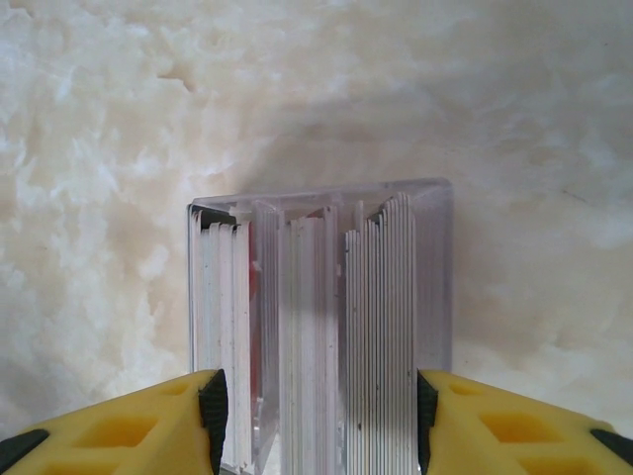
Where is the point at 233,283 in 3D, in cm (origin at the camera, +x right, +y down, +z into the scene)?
(-2.8, 1.4, 13.3)

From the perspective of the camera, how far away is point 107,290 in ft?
0.785

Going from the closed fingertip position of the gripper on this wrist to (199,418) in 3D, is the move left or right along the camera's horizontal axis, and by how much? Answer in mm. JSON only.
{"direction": "left", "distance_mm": 24}

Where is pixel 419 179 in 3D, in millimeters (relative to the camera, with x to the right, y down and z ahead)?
(43, -26, 161)

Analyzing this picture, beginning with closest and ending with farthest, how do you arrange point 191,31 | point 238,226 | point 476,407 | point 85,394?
1. point 476,407
2. point 238,226
3. point 191,31
4. point 85,394

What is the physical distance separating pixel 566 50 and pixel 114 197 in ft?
0.783

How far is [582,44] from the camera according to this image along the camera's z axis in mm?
140

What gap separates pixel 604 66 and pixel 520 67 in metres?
0.027

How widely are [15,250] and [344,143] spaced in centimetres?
25.5

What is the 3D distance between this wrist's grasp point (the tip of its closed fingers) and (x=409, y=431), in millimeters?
31

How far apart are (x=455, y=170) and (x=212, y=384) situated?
12.4 cm

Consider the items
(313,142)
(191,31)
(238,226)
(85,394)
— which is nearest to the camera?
(238,226)

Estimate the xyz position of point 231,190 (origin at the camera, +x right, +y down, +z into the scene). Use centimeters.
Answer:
(-4.4, -2.6, 20.1)

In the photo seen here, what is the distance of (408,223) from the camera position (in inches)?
4.29

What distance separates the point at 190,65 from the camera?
0.211m

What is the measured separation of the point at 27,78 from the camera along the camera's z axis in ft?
0.878

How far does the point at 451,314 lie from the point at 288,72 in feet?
0.438

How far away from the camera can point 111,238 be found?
0.237 metres

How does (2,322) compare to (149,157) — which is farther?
(2,322)

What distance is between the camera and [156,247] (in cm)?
22.2

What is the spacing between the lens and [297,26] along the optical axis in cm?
18.5

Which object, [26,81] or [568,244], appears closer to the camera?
[568,244]

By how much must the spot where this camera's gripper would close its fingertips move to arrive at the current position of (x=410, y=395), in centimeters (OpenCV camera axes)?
(2.5, 0.6, 1.2)

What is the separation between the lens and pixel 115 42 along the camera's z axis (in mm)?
233

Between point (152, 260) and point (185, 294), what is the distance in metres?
0.030

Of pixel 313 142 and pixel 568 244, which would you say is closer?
pixel 568 244

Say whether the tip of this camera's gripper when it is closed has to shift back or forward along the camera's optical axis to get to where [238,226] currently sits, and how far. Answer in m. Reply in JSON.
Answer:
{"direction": "forward", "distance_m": 0.040}
